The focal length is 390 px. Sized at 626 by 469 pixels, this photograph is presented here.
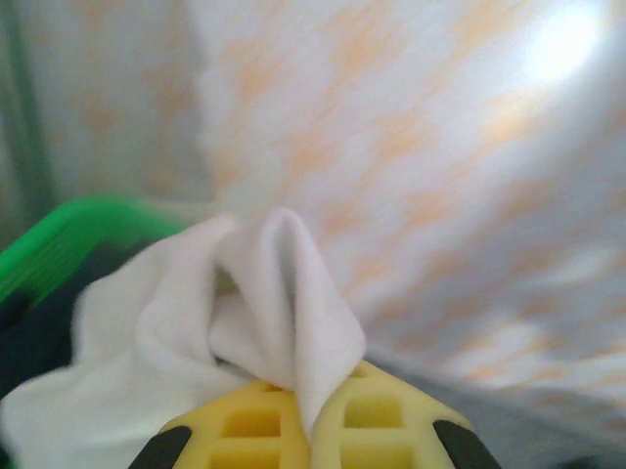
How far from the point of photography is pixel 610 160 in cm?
33.2

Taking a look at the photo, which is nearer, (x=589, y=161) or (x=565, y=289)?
(x=589, y=161)

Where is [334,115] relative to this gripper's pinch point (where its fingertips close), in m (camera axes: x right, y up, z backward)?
(0.023, 0.145, -0.260)

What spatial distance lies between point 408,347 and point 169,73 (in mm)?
512

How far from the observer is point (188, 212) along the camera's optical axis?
0.492 meters

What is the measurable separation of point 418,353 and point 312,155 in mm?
399

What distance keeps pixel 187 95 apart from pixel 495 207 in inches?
12.86

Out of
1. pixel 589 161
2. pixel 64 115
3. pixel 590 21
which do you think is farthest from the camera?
pixel 64 115

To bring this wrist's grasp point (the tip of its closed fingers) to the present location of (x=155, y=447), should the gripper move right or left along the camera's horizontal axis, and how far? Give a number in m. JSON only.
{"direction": "left", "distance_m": 0.025}

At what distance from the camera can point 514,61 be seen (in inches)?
11.40

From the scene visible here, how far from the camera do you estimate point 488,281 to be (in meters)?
0.473

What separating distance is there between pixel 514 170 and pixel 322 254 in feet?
0.787

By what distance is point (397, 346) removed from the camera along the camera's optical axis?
621 mm

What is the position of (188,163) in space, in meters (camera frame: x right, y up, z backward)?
(-0.135, 0.081, -0.433)

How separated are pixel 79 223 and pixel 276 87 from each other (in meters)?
0.315

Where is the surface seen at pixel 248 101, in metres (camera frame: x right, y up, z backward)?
(-0.056, 0.126, -0.360)

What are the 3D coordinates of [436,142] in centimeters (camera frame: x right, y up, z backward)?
(11.8, 8.6, -35.3)

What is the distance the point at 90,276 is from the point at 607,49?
0.524m

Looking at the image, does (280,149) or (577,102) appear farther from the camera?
(280,149)

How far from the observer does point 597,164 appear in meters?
0.337

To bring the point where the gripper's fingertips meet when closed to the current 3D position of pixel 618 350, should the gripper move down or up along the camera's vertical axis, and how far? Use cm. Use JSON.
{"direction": "down", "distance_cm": 12.3}

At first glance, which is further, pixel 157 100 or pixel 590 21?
pixel 157 100

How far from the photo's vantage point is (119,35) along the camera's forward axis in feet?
1.104

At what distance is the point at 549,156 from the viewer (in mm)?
340

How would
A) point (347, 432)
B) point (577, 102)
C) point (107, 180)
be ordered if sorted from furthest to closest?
point (107, 180) > point (577, 102) > point (347, 432)

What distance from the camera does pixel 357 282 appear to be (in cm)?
52.6

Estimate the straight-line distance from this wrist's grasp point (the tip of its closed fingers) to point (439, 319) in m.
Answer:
0.501
